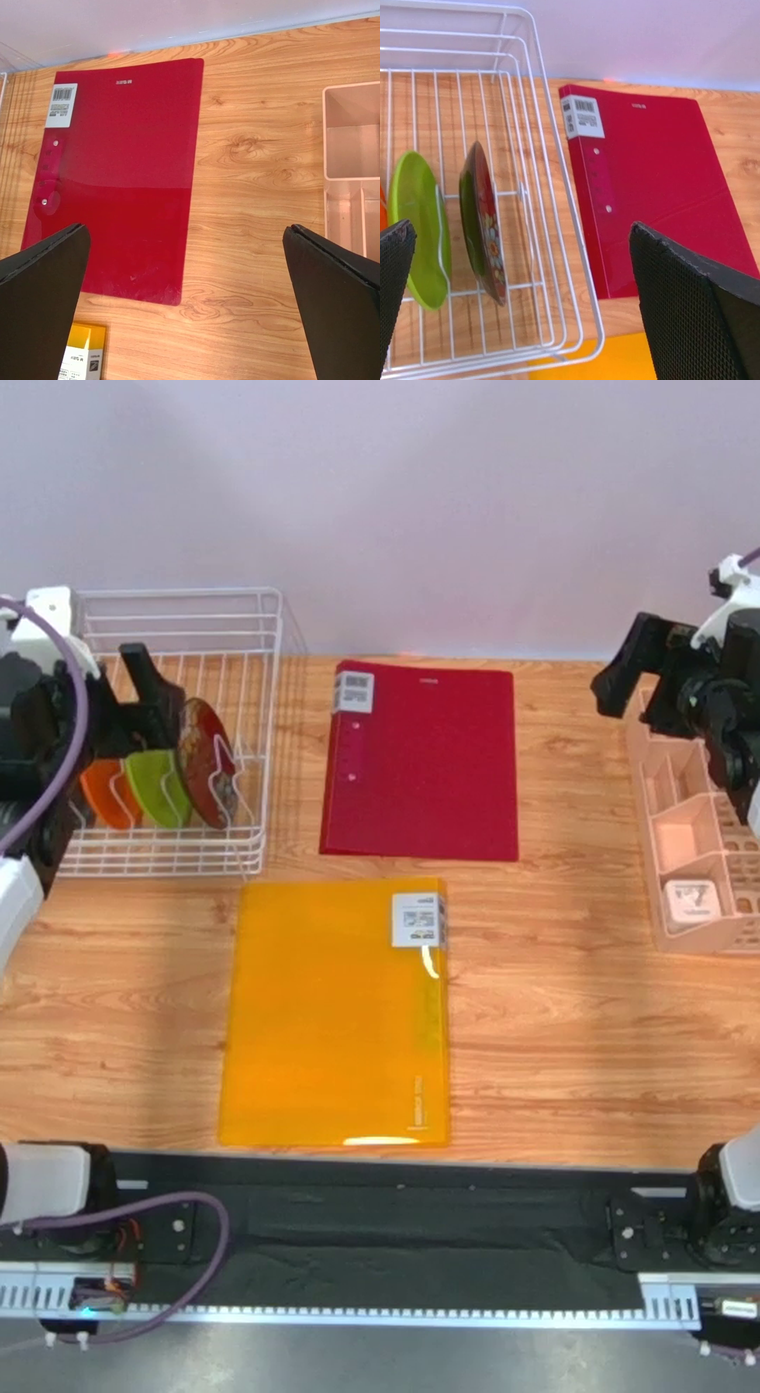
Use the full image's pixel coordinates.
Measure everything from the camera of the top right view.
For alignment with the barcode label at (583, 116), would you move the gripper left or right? right
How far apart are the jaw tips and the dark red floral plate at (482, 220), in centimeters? 14.8 cm
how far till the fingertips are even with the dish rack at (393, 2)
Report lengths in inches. 13.6 in
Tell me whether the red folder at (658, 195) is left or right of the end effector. right
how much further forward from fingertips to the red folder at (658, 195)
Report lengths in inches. 9.3 in
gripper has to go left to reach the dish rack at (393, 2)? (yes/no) yes
